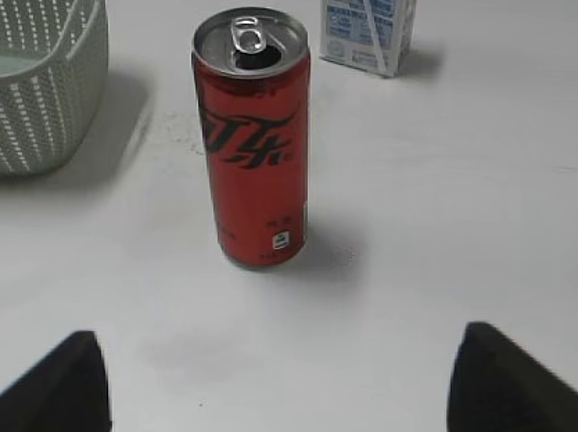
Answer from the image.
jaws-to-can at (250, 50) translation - 11 millimetres left / 22 millimetres up / 232 millimetres forward
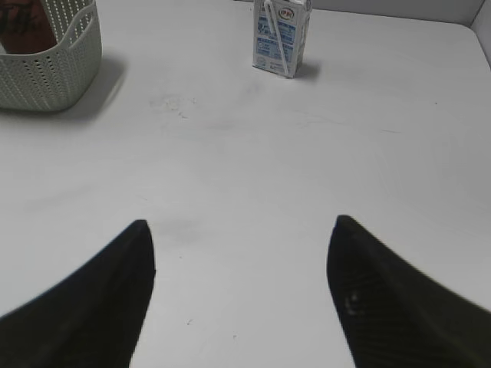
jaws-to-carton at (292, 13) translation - 69 millimetres right / 56 millimetres up / 408 millimetres forward
